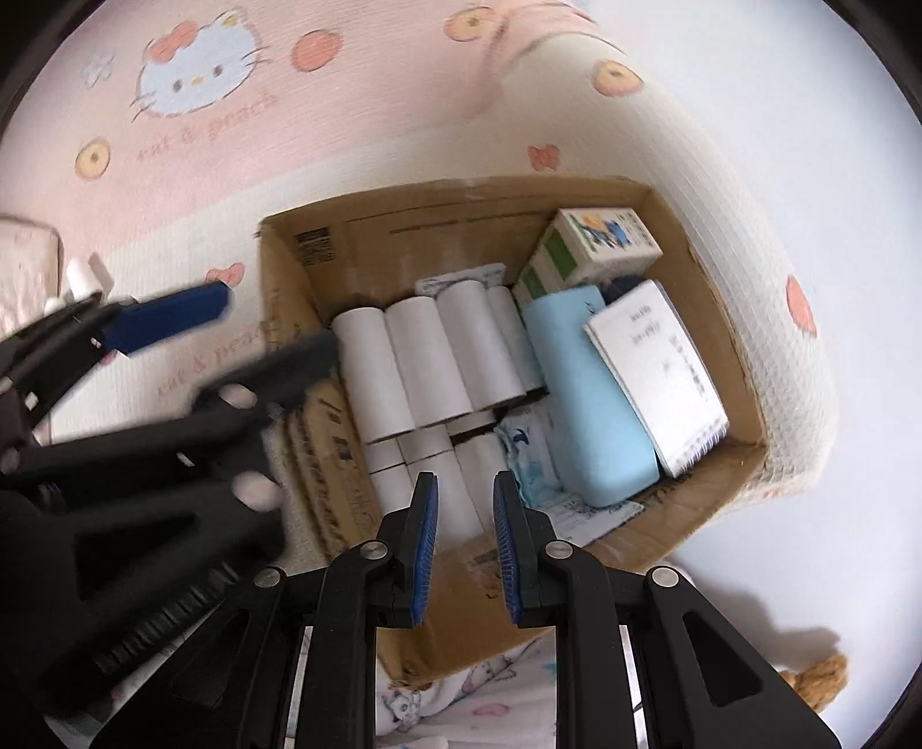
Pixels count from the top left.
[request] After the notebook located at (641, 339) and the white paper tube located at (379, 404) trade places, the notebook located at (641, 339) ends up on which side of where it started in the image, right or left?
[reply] Left
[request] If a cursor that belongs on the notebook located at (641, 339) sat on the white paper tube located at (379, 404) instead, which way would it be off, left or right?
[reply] Left
